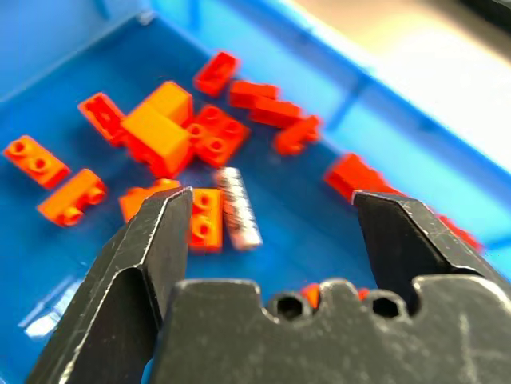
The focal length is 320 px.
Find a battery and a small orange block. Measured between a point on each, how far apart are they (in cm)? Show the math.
Battery: at (238, 214), depth ≈ 16.9 cm
Small orange block: at (25, 154), depth ≈ 16.6 cm
Gap across the image ≈ 11.7 cm
Depth gap = 16.9 − 16.6 = 0.3 cm
Straight-line distance = √(gap across the image² + depth gap²) = √(11.7² + 0.3²) = 11.7 cm
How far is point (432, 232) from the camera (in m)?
0.068
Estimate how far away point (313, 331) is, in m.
0.049
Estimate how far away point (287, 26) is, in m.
0.172
